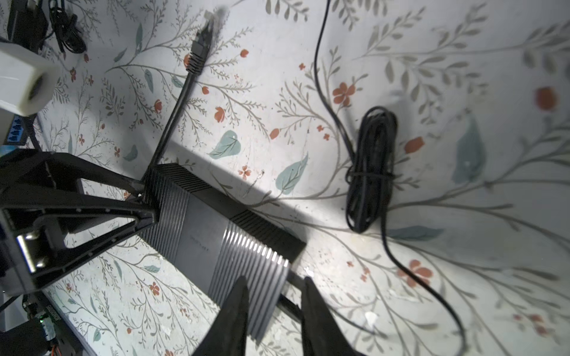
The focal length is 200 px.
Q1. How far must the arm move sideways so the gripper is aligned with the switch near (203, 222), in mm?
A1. 50 mm to the left

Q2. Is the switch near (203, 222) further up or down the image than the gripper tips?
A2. up

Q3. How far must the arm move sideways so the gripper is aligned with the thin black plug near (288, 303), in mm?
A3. 12 mm to the right

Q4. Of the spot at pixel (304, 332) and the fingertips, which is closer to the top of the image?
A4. the fingertips

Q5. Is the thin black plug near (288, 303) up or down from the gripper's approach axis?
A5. down

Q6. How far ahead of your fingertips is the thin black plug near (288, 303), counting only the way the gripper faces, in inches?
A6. 1.2 in

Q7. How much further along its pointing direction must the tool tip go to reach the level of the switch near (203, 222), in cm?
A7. 5.4 cm

